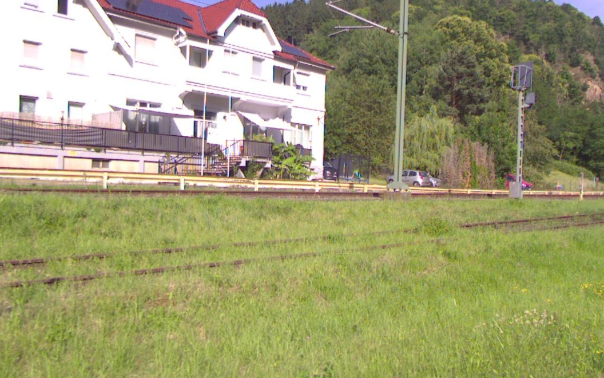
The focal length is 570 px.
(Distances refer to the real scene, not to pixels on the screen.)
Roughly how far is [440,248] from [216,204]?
18.7 ft

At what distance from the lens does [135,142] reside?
91.0 feet

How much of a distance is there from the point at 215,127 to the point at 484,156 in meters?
25.4

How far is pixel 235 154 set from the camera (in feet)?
119

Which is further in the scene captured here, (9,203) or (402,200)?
(402,200)

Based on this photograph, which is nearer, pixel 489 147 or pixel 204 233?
pixel 204 233

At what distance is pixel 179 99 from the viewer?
32868mm

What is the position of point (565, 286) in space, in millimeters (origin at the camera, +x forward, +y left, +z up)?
(8154, -3655, -1303)

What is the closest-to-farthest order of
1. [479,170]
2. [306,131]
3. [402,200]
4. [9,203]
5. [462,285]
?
[462,285] < [9,203] < [402,200] < [306,131] < [479,170]

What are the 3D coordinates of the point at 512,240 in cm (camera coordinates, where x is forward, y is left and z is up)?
(1102, -395, -93)

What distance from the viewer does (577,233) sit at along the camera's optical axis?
42.4ft

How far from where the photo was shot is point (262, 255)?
8.31m

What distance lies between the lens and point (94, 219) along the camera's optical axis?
1048cm

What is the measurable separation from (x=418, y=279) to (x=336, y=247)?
6.17ft

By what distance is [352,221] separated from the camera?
1426 cm

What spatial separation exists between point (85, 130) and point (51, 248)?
18.7 meters

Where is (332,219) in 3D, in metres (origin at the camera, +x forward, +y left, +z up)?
(14.31, -0.73, -0.73)

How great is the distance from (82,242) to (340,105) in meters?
54.7

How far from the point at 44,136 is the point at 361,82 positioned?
4812cm

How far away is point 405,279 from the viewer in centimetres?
756

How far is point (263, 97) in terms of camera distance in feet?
120

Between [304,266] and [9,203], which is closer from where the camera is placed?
[304,266]

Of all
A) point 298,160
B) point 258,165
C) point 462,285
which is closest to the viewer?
point 462,285
